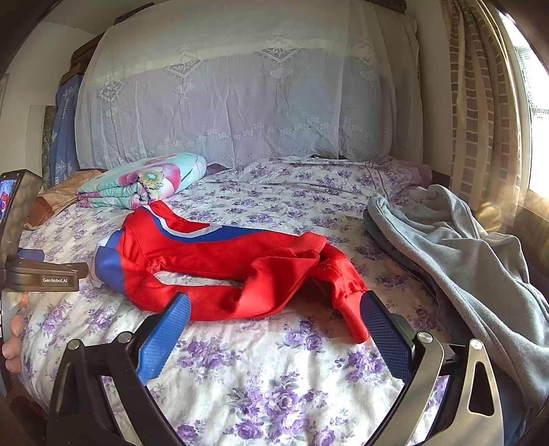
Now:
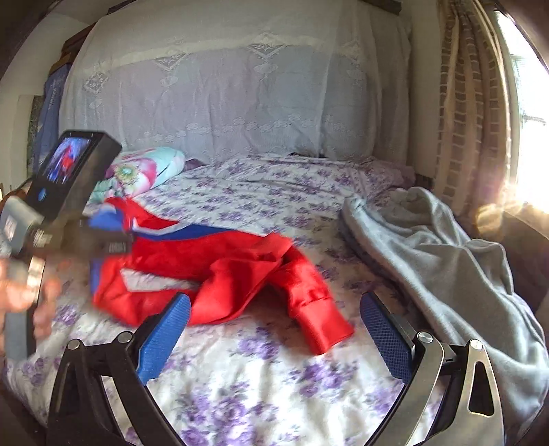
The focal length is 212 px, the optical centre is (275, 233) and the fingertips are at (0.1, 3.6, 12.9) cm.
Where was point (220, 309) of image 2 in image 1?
[263, 305]
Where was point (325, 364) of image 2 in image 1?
[365, 351]
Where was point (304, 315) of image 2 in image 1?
[346, 306]
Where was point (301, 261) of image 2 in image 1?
[340, 257]
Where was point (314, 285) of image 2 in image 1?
[352, 279]
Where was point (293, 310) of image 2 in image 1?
[337, 301]
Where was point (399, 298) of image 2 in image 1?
[427, 290]
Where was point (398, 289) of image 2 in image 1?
[425, 280]
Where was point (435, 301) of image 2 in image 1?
[460, 290]
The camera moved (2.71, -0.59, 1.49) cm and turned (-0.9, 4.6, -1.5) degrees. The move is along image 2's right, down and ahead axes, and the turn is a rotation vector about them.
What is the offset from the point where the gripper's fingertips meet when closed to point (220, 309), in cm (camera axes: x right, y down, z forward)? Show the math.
Match in image 1: (263, 305)
Lens distortion: too large to triangulate
Depth ≈ 20.2 cm
Right of the camera ≈ -5.7 cm
Down from the camera ≈ 7.8 cm
Offset = (right, down, depth) - fingertips = (-5.7, 7.8, 20.2) - (0.1, 3.6, 12.9) = (-5.8, 4.2, 7.3) cm
Between the fingers? no
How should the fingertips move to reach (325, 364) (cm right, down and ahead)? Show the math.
Match in image 1: (365, 351)
Lens distortion: too large to triangulate
Depth ≈ 17.3 cm
Right of the camera ≈ 4.8 cm
Down from the camera ≈ 12.7 cm
Offset = (right, down, depth) - fingertips = (4.8, 12.7, 17.3) - (0.1, 3.6, 12.9) = (4.7, 9.1, 4.4) cm
Between the fingers? no
